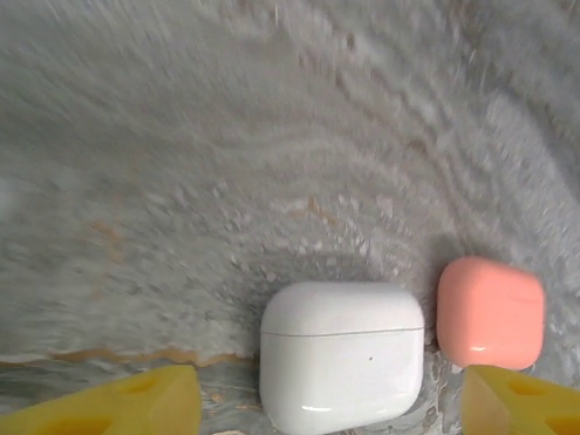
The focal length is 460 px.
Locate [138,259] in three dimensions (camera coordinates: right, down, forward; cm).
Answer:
(-4.0, 1.1, 12.5)

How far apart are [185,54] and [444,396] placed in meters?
0.161

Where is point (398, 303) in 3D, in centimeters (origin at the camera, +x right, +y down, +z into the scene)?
(3.6, 2.8, 14.8)

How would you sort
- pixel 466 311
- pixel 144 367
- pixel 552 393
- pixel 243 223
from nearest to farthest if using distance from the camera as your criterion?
pixel 552 393 → pixel 144 367 → pixel 243 223 → pixel 466 311

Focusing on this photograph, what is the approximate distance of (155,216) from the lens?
0.129m

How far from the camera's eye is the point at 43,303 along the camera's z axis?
112 millimetres

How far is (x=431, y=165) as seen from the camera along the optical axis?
195mm

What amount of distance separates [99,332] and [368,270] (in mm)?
92

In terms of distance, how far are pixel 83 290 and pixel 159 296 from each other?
0.019 meters

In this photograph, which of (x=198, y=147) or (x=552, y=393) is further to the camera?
(x=198, y=147)

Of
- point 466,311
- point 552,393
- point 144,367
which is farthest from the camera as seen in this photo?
point 466,311

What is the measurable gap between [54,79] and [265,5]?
0.073 meters

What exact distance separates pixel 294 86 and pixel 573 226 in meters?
0.201

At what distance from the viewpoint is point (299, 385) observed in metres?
0.126

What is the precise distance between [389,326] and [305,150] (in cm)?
6.5

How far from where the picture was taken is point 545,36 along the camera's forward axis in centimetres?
26.7

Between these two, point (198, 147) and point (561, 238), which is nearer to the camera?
point (198, 147)

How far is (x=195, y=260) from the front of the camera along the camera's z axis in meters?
0.134

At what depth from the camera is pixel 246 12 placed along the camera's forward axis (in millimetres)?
152

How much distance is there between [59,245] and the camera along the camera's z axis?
11.6 centimetres

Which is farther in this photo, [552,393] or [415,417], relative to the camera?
[415,417]

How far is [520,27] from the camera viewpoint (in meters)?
0.251

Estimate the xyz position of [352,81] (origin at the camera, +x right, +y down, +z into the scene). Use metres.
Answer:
(0.024, -0.052, 0.174)
